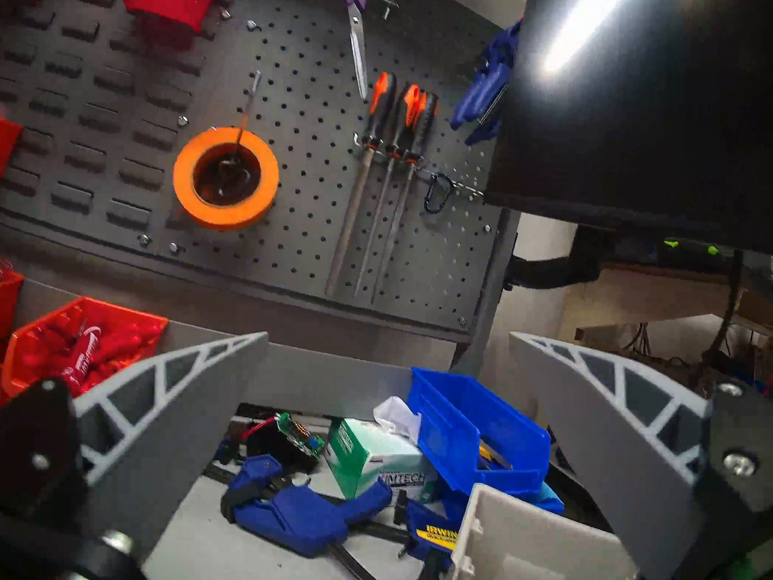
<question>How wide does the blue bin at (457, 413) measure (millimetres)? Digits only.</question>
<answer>151</answer>
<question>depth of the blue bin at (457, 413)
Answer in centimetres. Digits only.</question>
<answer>38.0</answer>
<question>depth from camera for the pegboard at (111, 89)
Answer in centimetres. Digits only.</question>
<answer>38.7</answer>
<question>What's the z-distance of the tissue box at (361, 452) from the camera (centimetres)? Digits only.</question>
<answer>41.0</answer>
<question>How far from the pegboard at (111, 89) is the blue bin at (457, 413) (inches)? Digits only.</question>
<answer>21.9</answer>
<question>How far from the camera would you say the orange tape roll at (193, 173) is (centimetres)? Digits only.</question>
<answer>38.4</answer>
